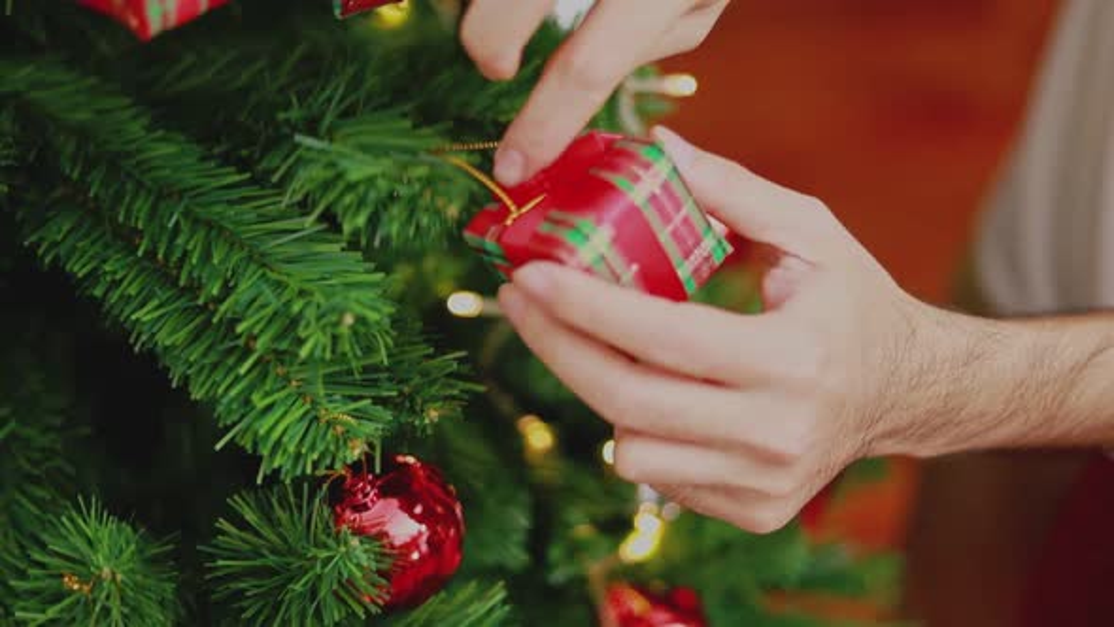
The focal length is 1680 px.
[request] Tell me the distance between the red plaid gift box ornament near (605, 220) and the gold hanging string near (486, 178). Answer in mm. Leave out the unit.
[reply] 41
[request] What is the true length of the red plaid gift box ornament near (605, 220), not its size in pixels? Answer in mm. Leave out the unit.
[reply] 62
